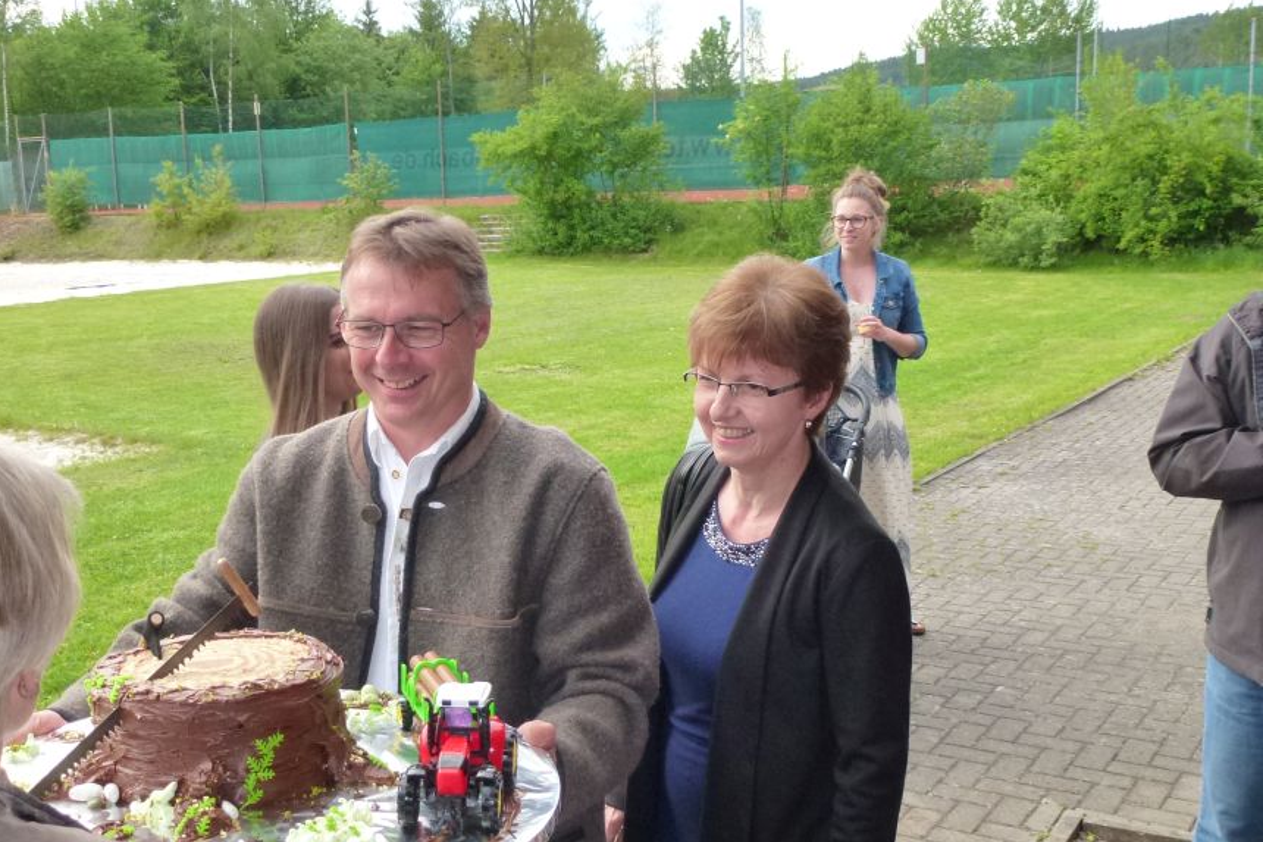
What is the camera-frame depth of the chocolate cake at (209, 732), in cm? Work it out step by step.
Opposite edges: (79, 760), (340, 782)
Actual size across the line of sight ≈ 23.8 cm
Apparent size = √((340 − 79)² + (782 − 760)²) = 262 px
Focal length ≈ 1430 px
Distance from the camera = focal length × actual size / apparent size = 1430 × 23.8 / 262 = 129.9 cm
